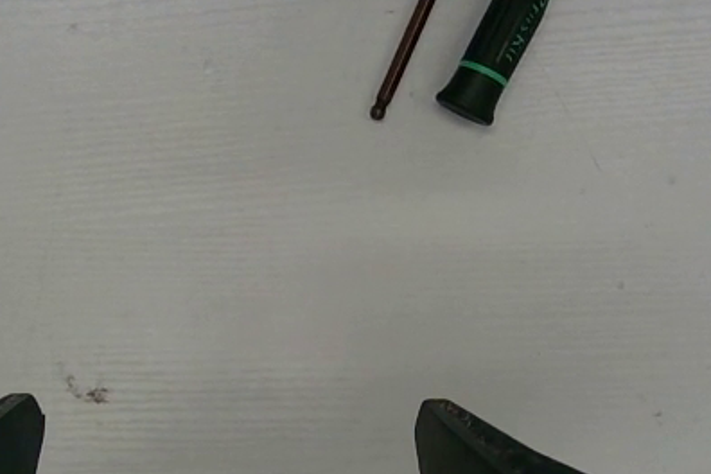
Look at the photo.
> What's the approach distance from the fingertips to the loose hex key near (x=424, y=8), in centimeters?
Roughly 13.6 centimeters ahead of the tips.
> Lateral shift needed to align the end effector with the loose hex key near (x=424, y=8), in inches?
2.3 inches right, roughly.
